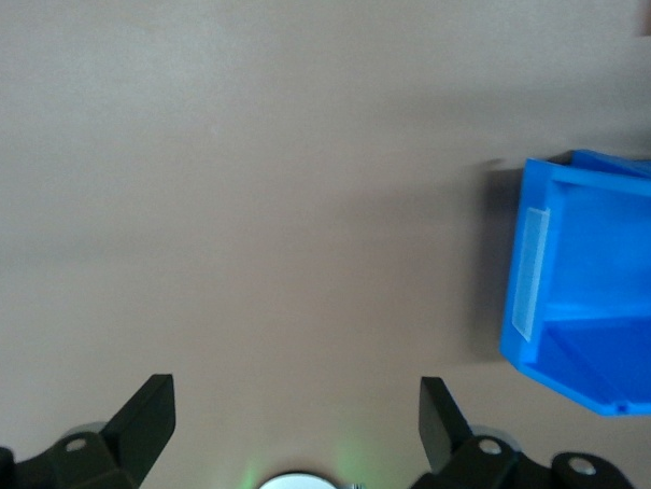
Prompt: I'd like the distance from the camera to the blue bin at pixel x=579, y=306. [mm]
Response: Somewhere near 516 mm.

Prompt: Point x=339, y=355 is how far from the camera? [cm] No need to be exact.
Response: I'd say 54 cm.

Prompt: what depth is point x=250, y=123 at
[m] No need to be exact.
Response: It's about 0.43 m away.

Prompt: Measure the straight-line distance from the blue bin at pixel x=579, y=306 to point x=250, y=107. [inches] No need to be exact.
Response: ~18 in

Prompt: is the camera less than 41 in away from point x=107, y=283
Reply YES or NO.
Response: YES

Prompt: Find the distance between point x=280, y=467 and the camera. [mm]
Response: Depth: 618 mm.

